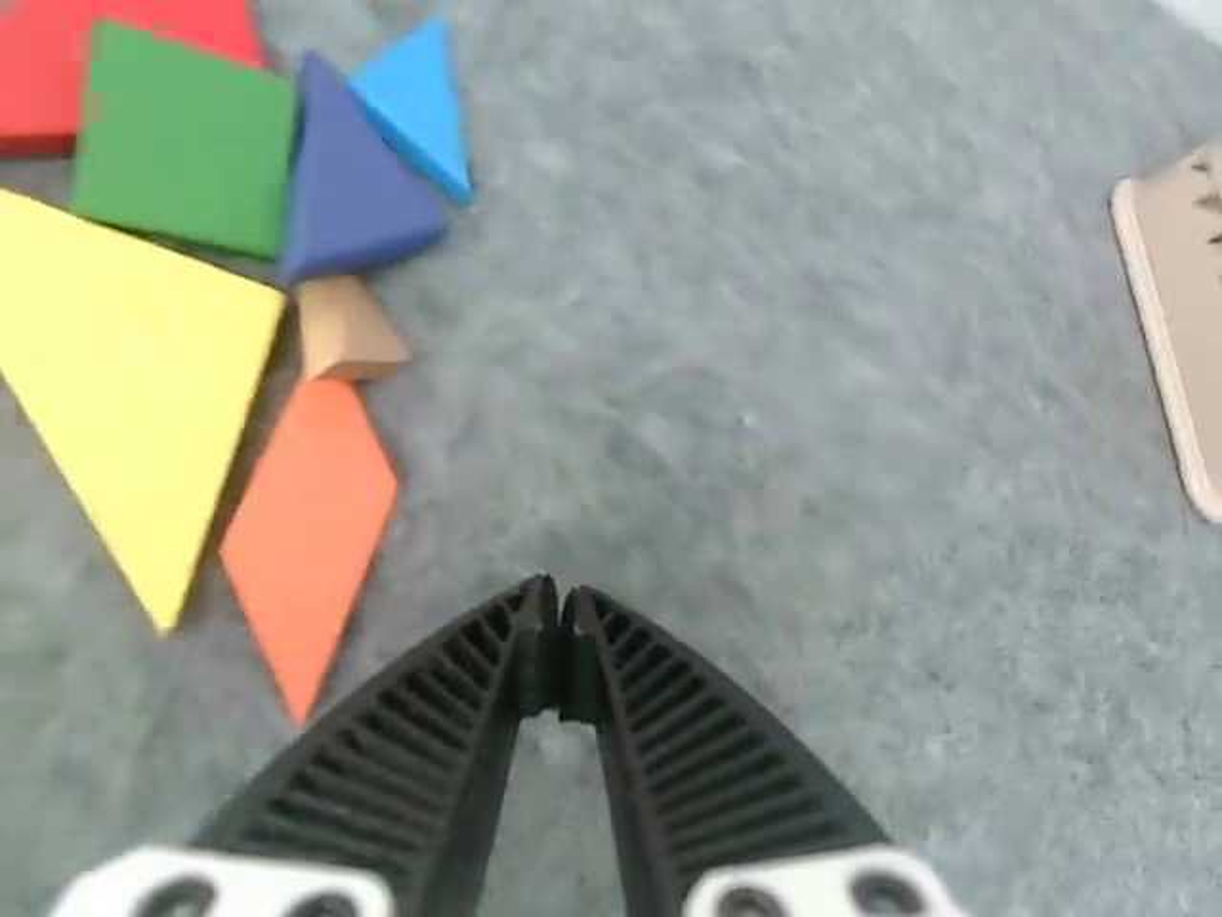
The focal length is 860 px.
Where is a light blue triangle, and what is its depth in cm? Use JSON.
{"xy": [421, 107], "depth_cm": 19.7}
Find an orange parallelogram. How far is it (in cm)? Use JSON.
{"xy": [306, 526], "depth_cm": 16.4}
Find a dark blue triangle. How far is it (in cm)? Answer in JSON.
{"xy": [356, 191], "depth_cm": 18.3}
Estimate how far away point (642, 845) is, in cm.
8.3
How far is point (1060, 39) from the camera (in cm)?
35.9
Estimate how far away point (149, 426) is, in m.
0.155
